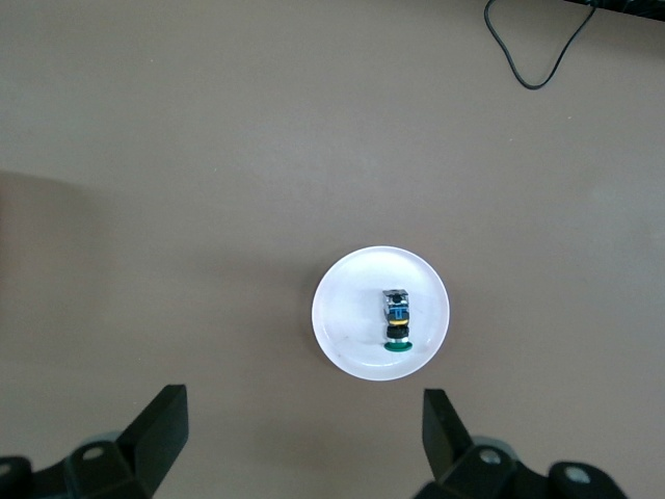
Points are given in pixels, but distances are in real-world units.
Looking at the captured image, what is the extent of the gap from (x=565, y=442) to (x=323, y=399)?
0.362 metres

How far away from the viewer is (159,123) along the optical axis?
0.535 meters

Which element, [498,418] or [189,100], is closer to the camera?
[189,100]

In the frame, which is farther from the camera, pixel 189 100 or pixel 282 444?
pixel 282 444

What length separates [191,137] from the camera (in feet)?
1.763

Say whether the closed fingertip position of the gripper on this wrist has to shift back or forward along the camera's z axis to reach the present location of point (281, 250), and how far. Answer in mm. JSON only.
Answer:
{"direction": "forward", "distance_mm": 389}

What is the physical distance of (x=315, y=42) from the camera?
52.9 centimetres

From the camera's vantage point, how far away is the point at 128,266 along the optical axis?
552mm

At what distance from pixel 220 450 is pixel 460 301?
0.405 metres

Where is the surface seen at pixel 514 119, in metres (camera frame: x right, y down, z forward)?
(0.244, -0.179, 0.542)

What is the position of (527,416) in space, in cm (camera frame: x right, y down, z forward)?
(27.9, 24.0, 58.0)

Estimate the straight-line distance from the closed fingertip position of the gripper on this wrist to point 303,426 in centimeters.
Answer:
45.6

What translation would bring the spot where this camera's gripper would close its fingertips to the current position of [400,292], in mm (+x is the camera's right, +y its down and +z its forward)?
(100, -4, 382)

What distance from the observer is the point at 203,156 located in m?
0.540

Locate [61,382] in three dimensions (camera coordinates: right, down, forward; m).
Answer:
(-0.387, 0.185, 0.564)

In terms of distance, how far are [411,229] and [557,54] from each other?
30.4 cm

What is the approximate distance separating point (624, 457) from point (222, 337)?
61.3 centimetres

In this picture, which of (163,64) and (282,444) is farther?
(282,444)

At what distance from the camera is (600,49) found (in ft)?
1.757

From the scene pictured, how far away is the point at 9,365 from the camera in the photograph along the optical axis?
561 millimetres

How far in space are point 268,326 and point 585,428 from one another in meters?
0.485

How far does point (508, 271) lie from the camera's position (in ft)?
1.838

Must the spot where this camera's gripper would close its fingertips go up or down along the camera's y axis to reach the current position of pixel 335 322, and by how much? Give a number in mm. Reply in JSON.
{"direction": "down", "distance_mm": 40}

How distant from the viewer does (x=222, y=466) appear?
22.81 inches

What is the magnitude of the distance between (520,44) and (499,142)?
0.435 ft
